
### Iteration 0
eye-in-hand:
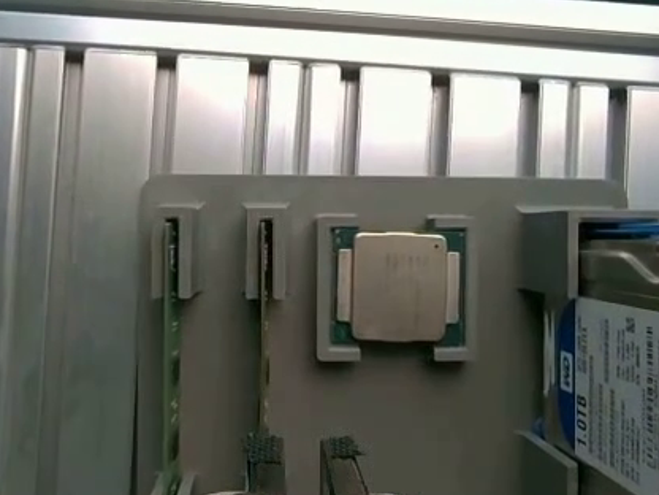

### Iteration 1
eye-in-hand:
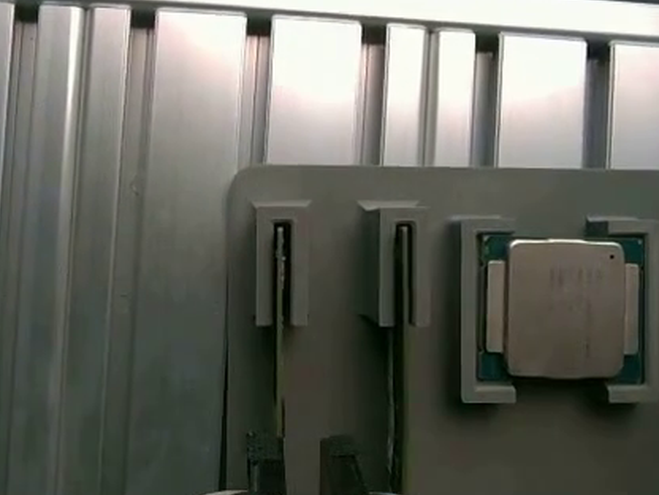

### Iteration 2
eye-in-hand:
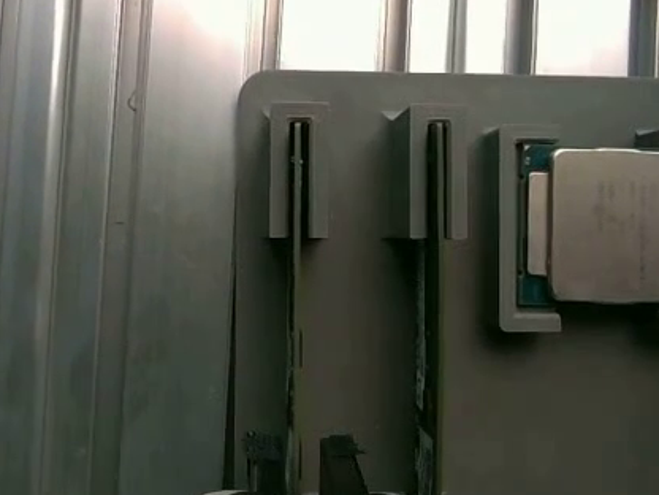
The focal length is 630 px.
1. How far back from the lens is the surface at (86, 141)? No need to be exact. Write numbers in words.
seven inches
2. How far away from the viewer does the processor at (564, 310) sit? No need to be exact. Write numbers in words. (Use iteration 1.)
eight inches
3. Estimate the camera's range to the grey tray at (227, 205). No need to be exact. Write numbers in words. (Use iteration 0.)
ten inches
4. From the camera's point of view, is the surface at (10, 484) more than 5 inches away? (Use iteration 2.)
yes
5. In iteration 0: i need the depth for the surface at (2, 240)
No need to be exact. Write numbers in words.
ten inches
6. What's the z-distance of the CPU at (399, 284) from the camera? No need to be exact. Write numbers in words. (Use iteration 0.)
ten inches
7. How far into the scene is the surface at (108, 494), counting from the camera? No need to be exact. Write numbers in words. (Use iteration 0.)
ten inches
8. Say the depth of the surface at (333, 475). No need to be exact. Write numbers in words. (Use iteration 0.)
five inches
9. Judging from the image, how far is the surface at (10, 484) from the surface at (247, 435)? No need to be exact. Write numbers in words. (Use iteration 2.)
three inches
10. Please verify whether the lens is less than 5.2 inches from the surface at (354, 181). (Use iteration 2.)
no
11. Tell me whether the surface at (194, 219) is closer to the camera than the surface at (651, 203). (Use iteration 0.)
yes
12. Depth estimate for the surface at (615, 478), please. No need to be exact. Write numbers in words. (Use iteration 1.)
nine inches
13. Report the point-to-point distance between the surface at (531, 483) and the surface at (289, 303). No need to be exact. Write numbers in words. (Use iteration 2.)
four inches
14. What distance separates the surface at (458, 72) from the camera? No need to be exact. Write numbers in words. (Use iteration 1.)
nine inches
